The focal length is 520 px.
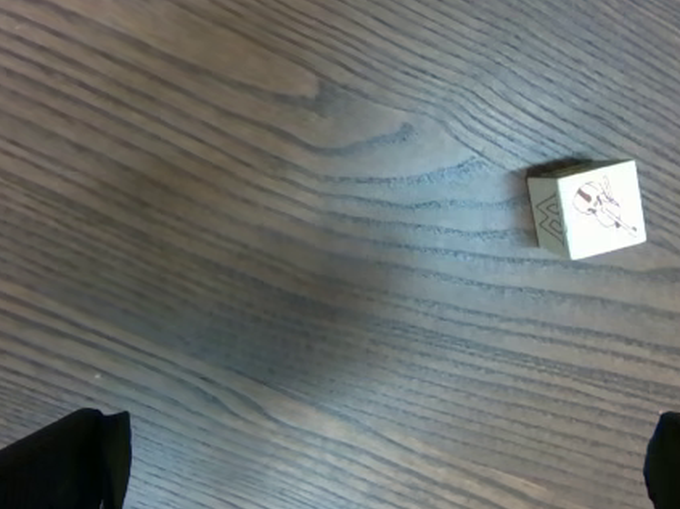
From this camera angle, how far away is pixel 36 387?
8.49 inches

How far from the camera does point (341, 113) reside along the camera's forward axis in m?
0.20

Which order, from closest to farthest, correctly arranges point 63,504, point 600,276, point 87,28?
1. point 63,504
2. point 87,28
3. point 600,276

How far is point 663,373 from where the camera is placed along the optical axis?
22.7cm

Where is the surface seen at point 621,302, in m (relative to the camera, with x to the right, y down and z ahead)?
(0.123, 0.021, 0.221)

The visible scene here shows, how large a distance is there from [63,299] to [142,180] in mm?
57

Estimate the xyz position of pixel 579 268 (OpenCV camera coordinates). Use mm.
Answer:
(103, 6, 218)

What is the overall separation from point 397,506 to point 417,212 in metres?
0.13

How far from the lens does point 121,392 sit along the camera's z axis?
8.57 inches

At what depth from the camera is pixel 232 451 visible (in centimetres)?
22.4

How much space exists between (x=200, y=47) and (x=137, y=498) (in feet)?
0.61

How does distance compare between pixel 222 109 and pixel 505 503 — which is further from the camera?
pixel 505 503

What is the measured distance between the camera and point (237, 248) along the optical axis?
0.692 feet

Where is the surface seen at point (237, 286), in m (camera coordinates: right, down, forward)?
(-0.041, 0.013, 0.213)

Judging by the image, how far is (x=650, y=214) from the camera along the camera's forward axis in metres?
0.22

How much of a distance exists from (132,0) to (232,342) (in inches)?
5.34

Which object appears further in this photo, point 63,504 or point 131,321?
point 131,321

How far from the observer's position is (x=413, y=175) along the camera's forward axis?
20.9 centimetres

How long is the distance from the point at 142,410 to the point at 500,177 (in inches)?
6.93

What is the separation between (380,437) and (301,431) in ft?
0.11

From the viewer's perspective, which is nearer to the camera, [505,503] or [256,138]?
[256,138]

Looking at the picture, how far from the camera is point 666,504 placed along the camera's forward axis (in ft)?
0.27

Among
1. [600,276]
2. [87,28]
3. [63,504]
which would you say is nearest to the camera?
[63,504]
